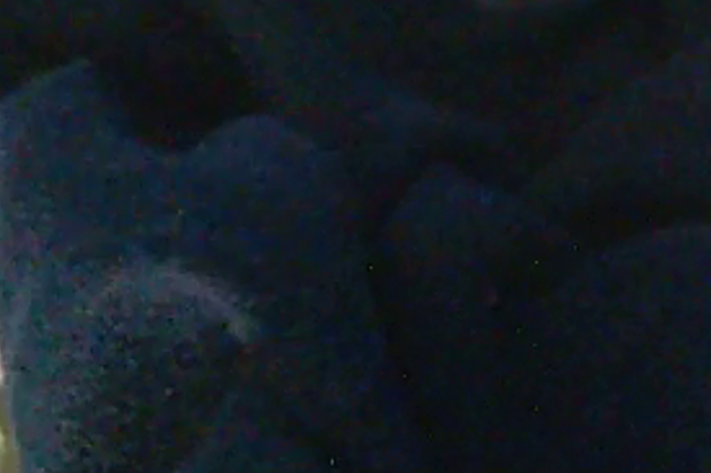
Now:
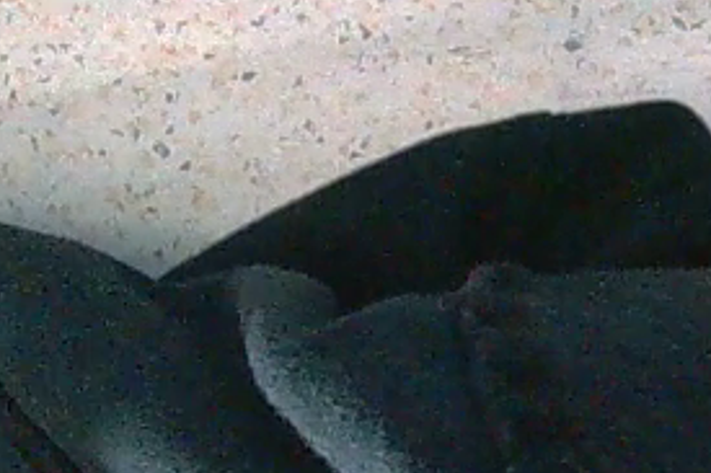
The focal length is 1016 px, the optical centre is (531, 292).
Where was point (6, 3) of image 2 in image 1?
out of view
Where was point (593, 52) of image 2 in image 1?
out of view
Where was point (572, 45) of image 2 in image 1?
out of view
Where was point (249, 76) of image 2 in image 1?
out of view
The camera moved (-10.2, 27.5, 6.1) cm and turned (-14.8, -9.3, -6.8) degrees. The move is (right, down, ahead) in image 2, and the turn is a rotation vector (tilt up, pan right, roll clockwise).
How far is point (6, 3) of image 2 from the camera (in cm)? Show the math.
In image 1: out of view, so can't triangulate
Estimated depth ≈ 25.3 cm
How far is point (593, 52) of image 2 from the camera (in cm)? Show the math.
In image 1: out of view, so can't triangulate
Estimated depth ≈ 22.1 cm
